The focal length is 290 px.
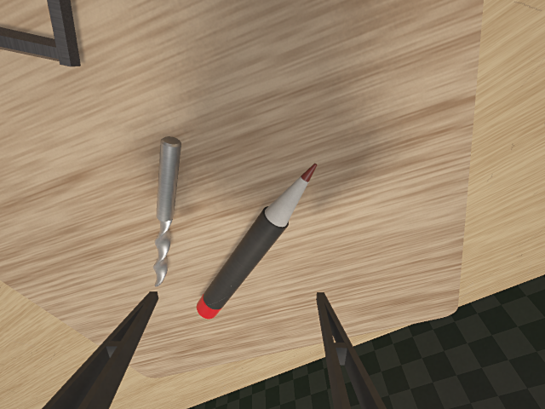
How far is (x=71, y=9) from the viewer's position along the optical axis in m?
0.107

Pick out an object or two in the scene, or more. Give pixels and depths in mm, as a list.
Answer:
- marker (252, 247): 164 mm

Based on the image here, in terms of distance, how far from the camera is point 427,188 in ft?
0.537

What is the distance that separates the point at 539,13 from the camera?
0.375ft

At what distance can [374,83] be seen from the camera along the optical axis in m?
0.127

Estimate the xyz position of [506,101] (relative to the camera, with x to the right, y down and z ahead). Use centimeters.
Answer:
(11.0, -4.8, 13.5)

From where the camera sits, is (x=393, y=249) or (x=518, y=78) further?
(x=393, y=249)

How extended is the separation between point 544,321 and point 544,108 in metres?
0.498

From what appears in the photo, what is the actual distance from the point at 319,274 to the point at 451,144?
0.115 metres

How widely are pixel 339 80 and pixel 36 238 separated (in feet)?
0.631

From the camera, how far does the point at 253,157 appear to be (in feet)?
0.482

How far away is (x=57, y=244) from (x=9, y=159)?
0.193 feet

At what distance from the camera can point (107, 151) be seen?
0.464ft

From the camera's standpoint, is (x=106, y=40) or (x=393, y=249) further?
(x=393, y=249)

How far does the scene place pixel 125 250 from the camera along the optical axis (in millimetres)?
183

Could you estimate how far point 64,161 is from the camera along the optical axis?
0.144 m

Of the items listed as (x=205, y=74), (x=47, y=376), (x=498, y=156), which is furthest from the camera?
(x=47, y=376)

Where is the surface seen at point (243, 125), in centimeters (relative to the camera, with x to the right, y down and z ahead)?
(-1.3, -3.7, 13.7)
